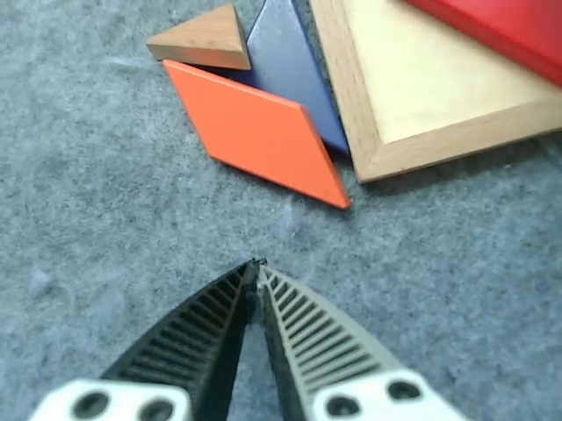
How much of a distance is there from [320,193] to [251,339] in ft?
0.17

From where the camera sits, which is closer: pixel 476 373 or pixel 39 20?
pixel 476 373

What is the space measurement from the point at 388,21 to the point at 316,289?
87 millimetres

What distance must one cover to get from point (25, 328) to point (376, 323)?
0.12 meters

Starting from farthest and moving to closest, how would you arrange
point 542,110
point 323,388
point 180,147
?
1. point 180,147
2. point 542,110
3. point 323,388

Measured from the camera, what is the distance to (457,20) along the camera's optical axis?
120mm

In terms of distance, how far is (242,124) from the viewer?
12.0cm

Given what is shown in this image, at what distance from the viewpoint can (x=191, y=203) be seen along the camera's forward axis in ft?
0.45

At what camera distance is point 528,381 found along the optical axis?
0.12 m

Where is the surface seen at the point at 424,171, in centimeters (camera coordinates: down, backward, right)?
(-1.3, -12.5, 4.5)

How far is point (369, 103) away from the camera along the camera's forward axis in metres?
0.12

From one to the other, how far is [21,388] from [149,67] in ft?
0.41

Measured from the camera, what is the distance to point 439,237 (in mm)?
123

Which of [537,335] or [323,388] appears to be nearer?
[323,388]

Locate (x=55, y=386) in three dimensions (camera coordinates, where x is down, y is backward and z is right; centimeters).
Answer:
(6.2, -14.0, -8.0)

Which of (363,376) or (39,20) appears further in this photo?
(39,20)

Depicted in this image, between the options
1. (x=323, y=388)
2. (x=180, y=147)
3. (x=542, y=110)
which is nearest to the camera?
(x=323, y=388)

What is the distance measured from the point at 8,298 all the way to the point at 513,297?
17.1 cm

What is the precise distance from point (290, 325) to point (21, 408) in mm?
113

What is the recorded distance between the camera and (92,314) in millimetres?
140

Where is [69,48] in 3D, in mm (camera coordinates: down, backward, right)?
(-60, -148, -79)

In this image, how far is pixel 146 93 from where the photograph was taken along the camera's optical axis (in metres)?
0.14

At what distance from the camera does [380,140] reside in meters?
0.12
